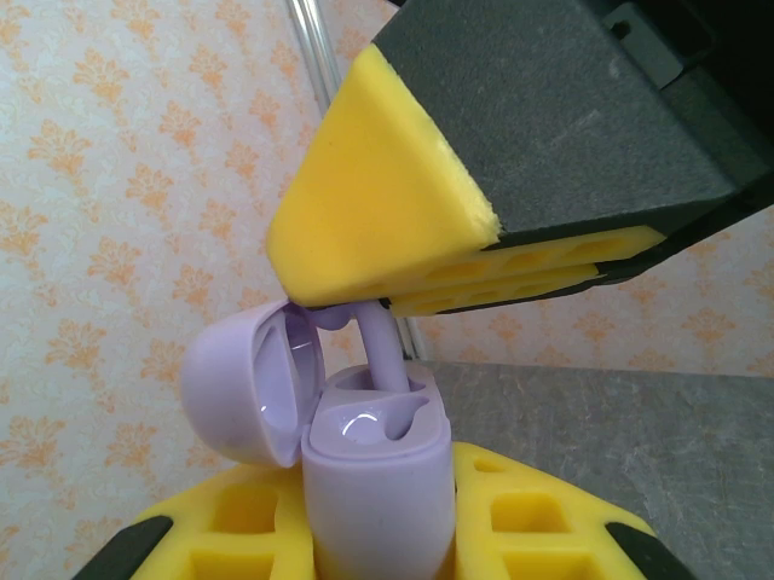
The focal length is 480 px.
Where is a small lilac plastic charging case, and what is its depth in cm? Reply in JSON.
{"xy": [369, 431], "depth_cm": 6.7}
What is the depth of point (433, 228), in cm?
6.5
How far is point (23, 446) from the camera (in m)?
0.434
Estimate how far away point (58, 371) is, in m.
0.460
